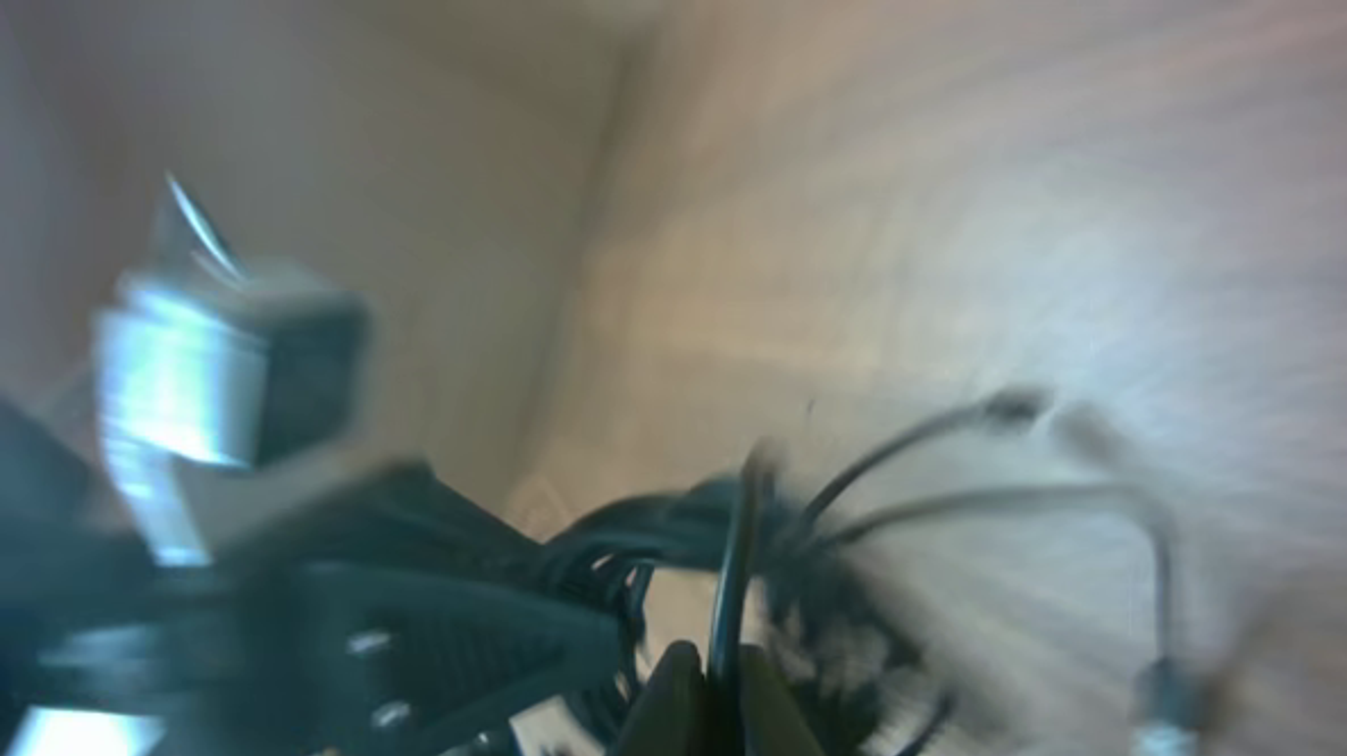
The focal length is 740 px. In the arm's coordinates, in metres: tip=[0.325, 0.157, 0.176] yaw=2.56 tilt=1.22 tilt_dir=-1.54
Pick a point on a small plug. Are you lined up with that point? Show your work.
Small plug: pixel (1168, 691)
Where the gripper would land if it went straight down: (1344, 718)
Error right in the image ~ -0.042 m
Error up in the image ~ 0.009 m
Image right, in the arm's axes = (cos(yaw), sin(yaw)) = (cos(2.56), sin(2.56)) = (-0.836, 0.549)
Image up, in the arm's axes = (-sin(yaw), cos(yaw)) = (-0.549, -0.836)
Move = error right * image right + error up * image up = -0.042 * (-0.836, 0.549) + 0.009 * (-0.549, -0.836) = (0.030, -0.031) m
New position = tip + move = (0.325, 0.157) + (0.030, -0.031) = (0.355, 0.126) m
Distance to move = sqrt(0.030**2 + (-0.031)**2) = 0.043 m
Lined up (within 0.02 m)? 0.043 >= 0.02, so no
